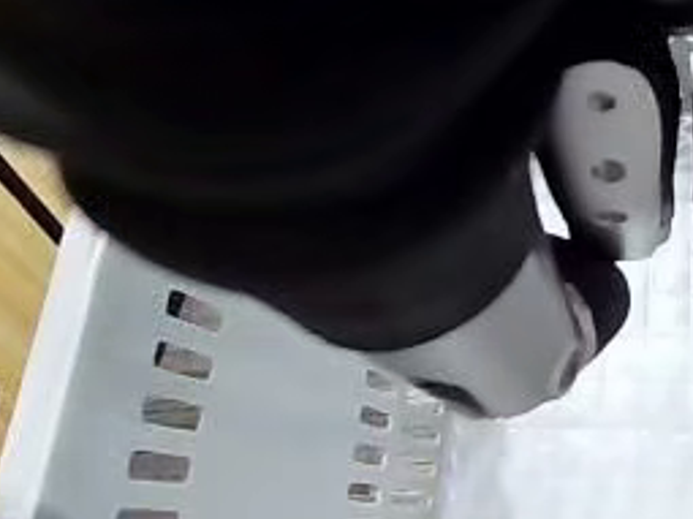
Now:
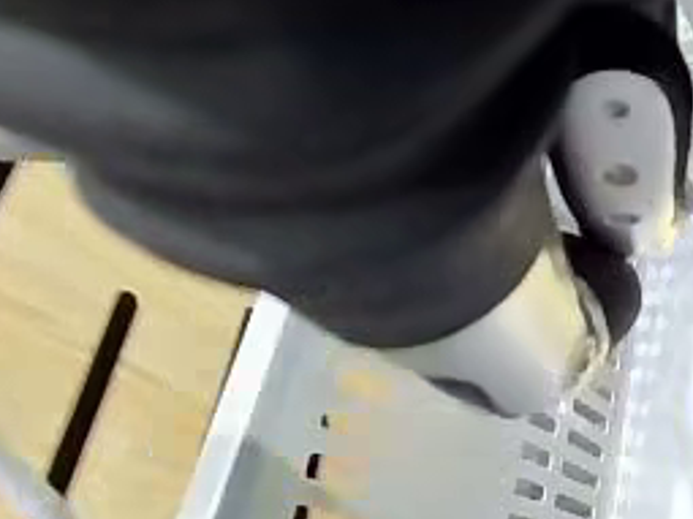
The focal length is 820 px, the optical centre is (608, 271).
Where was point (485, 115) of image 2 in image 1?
on the gripper
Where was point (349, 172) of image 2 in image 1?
on the gripper
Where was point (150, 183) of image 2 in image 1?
on the gripper
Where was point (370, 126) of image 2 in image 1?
on the gripper
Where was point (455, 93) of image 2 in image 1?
on the gripper
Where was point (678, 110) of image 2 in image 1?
on the gripper
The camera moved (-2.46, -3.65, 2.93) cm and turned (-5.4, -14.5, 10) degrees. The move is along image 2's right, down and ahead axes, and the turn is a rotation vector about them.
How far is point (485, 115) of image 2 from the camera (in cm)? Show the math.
In image 1: it moves with the camera, so can't triangulate
Depth ≈ 6.4 cm
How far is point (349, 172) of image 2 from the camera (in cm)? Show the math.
In image 1: it moves with the camera, so can't triangulate
Depth ≈ 6.0 cm
